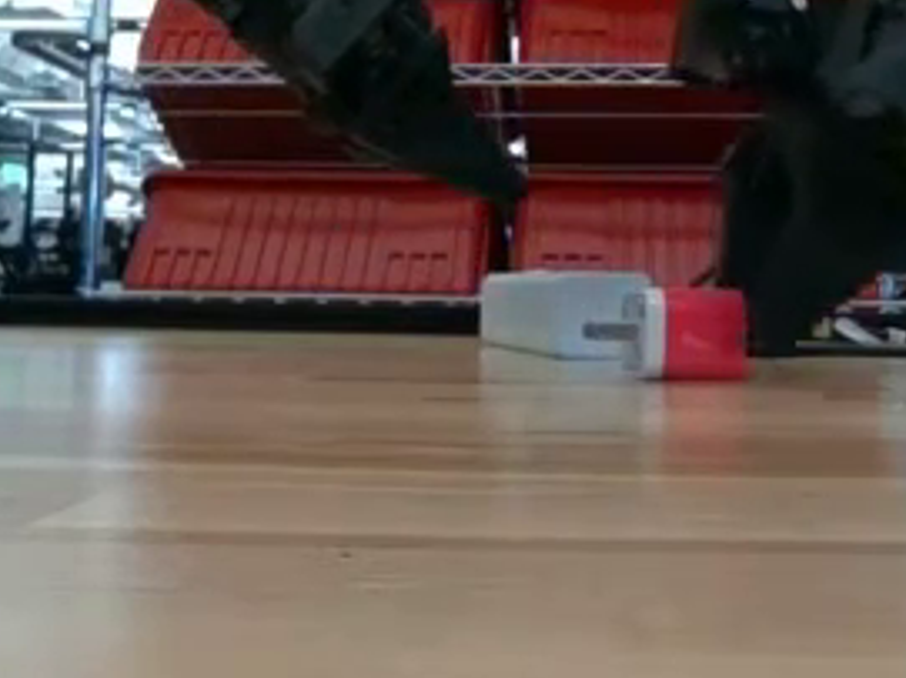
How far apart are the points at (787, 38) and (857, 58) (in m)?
0.069
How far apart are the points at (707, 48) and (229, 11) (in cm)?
19.7
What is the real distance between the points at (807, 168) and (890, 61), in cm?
5.3
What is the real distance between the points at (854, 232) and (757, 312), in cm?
4.3
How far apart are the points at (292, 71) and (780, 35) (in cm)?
17.4
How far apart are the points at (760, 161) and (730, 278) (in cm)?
5.3
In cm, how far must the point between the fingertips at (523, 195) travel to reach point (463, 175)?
2.9
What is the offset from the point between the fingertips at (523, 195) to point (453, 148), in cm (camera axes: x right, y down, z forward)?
-2.9, -2.0, -1.4
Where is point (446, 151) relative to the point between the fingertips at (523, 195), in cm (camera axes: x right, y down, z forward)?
-3.2, -1.8, -1.4
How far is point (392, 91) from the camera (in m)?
0.435
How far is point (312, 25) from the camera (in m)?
0.379
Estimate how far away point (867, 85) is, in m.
0.325
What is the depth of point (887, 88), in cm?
32.6
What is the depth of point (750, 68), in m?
0.416
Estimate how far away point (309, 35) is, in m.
0.378
